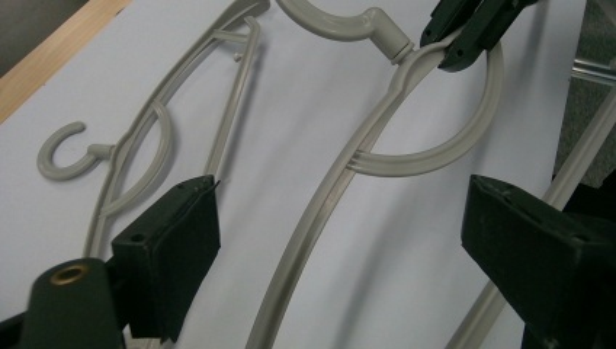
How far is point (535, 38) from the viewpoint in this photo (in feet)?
1.007

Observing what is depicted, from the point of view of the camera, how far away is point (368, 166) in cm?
13.2

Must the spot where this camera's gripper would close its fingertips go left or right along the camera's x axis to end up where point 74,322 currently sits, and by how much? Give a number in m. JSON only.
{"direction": "left", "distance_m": 0.048}

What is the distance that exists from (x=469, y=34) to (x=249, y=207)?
0.191m

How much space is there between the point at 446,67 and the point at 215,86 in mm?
233

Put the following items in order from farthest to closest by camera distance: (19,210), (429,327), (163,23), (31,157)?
(163,23), (31,157), (19,210), (429,327)

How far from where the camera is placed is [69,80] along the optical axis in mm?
342

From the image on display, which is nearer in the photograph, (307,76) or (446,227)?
(446,227)

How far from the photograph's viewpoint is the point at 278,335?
21.4cm

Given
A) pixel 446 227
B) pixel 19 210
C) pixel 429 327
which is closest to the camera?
pixel 429 327

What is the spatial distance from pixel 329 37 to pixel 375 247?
0.154m

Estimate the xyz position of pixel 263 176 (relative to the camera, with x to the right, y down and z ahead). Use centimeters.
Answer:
(-3.8, 0.2, 27.0)

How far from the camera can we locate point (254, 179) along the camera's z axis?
270 mm

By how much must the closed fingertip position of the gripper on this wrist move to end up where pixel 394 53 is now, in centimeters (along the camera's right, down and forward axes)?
(3.1, -6.5, 3.6)

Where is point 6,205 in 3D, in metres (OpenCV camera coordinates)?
(-0.269, 0.028, 0.280)

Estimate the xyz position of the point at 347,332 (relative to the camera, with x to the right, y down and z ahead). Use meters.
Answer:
(0.027, 0.106, 0.212)

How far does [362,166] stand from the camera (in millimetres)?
132

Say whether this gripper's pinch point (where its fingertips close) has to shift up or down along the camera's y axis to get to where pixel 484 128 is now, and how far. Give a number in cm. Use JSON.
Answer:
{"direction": "up", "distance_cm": 2.9}

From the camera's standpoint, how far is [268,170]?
27.2cm

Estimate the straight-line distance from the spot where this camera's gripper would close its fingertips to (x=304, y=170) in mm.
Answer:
157

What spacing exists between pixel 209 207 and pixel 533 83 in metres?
0.317

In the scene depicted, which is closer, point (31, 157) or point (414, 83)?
point (414, 83)

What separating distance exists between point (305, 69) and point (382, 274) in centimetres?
21.0

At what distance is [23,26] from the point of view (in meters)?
1.327

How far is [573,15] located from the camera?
31.6 centimetres

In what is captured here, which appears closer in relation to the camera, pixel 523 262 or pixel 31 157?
pixel 523 262

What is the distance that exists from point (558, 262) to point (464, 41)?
12.1 centimetres
